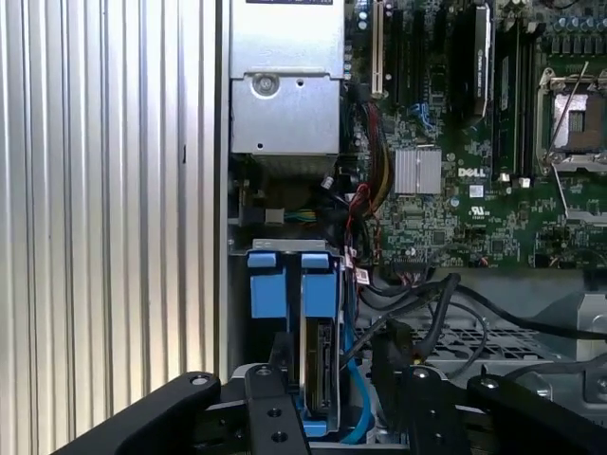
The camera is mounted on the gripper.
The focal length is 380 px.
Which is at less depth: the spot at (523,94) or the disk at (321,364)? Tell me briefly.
The disk at (321,364).
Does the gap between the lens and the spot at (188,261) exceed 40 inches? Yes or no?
No.
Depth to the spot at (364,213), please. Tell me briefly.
12.0 inches from the camera.
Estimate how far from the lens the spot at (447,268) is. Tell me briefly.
Close to 14.6 inches.
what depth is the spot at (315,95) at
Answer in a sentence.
That's 8.5 inches.
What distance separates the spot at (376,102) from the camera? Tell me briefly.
Roughly 14.0 inches from the viewpoint.
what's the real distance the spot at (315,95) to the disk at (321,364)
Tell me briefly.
Around 6.4 inches, point to point.
